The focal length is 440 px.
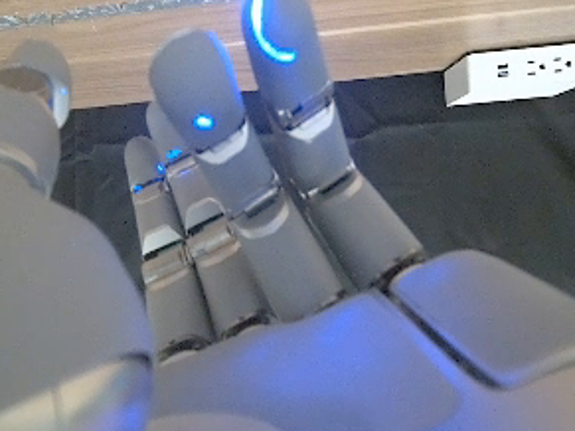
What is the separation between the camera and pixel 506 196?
2.032 ft

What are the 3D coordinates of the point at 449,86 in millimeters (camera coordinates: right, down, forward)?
(208, -156, 612)

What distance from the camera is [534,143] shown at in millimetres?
625

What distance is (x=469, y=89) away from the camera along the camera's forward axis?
1.858ft

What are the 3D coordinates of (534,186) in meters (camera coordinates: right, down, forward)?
(0.317, -0.034, 0.619)

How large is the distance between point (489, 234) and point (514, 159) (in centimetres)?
9.9

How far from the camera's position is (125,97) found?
1.835 ft

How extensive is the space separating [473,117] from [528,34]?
0.414ft

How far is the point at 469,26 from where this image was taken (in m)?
0.475

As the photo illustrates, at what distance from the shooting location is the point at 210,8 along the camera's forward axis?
36.2 cm

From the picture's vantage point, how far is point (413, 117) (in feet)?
2.056

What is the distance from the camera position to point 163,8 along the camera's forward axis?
351mm

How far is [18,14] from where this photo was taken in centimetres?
32.4

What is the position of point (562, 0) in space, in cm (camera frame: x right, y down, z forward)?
(25.1, -18.2, 44.5)
